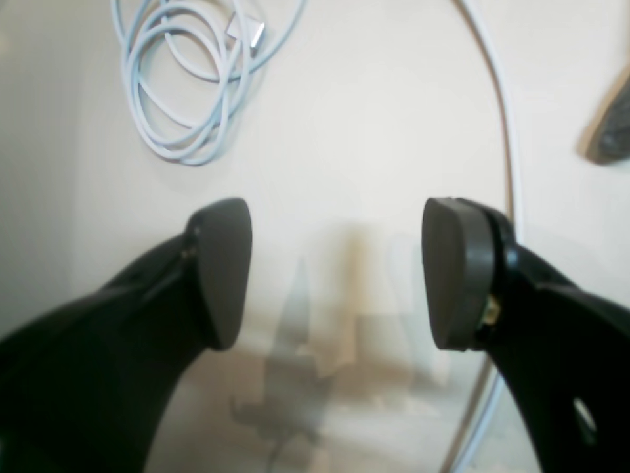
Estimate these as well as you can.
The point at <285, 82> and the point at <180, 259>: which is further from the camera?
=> the point at <285, 82>
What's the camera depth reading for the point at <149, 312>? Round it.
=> around 3 inches
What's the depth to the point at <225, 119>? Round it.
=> around 9 inches
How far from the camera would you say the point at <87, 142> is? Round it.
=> around 11 inches
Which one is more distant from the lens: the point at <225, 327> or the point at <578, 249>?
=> the point at <578, 249>
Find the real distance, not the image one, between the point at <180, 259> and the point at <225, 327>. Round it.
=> around 1 inch
